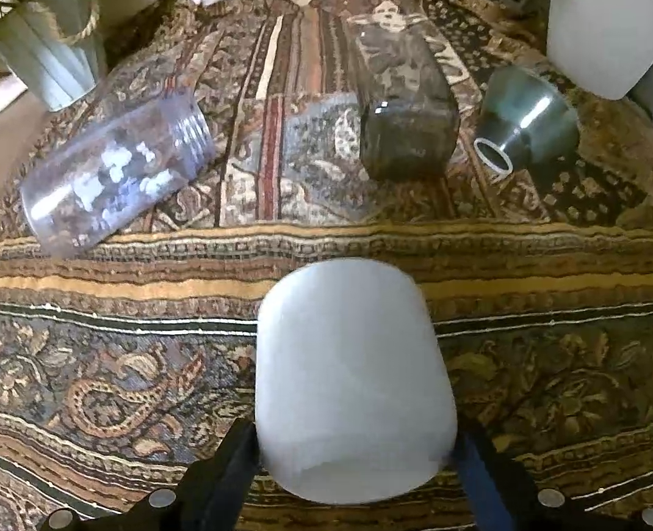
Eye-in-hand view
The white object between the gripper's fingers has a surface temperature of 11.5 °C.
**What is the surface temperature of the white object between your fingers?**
Its surface temperature is 11.5 °C.

**depth from camera for pixel (558, 448)
Measure in centimetres.**
roughly 14 centimeters

**how far away is the patterned cloth at (573, 366) from the camera in this shot
Measure in centimetres.**
roughly 16 centimeters

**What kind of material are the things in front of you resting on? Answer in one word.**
Fabric

**Say the depth of the grey-green cup at (528, 118). Measure in centimetres.**
roughly 20 centimeters

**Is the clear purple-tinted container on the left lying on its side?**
Yes, the clear purple-tinted container is lying on its side.

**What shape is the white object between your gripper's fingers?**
It is roughly cylindrical with rounded edges, a bit wider at the near end.

